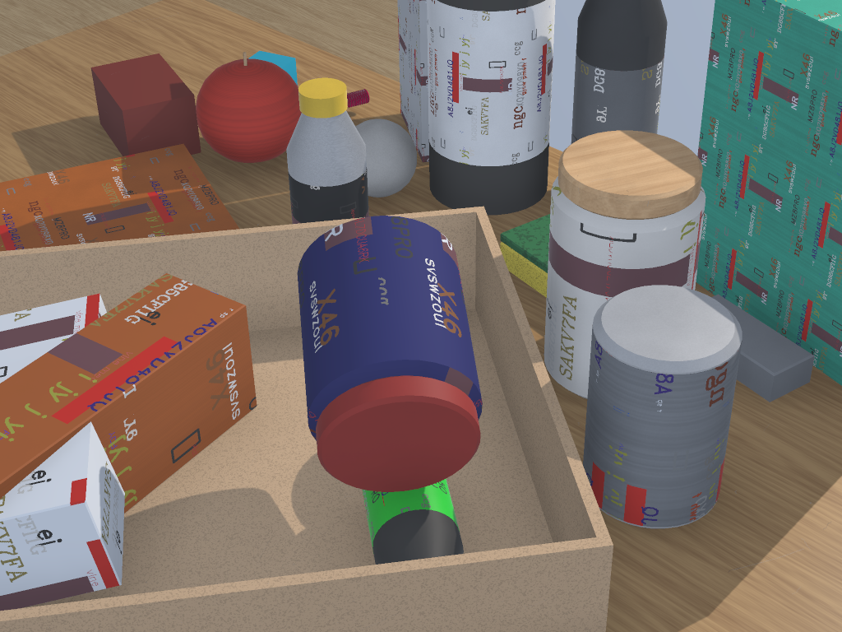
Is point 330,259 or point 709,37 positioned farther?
point 709,37

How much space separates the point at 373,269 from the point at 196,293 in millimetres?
150

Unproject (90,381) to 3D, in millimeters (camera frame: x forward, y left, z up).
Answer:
(703, 171, -34)

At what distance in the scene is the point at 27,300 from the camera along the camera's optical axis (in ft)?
2.708

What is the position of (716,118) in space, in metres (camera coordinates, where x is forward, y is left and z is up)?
(0.835, -0.181, 0.121)

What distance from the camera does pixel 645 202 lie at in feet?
2.361

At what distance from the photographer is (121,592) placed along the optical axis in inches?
26.78

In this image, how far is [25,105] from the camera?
114.0cm

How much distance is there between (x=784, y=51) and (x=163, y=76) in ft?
1.666

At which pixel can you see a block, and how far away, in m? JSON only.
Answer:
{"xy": [145, 105], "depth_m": 1.025}

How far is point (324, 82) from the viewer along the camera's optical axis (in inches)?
33.46

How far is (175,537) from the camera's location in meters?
0.712

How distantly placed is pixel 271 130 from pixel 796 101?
1.324 feet

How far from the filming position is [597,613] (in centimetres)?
62.5

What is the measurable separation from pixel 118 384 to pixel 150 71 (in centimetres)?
44.3

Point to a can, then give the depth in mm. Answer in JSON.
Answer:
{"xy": [659, 404], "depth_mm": 664}

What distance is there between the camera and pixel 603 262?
2.432ft

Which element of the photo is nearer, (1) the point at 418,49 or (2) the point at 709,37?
(1) the point at 418,49

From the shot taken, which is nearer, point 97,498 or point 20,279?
point 97,498
